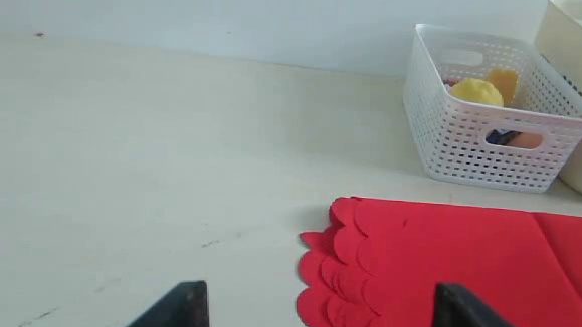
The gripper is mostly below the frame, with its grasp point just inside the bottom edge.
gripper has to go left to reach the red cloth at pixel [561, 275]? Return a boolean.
false

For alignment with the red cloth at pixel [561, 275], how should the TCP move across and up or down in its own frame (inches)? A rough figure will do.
right 7 inches, then down 5 inches

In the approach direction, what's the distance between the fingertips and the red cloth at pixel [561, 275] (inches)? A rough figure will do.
around 10 inches

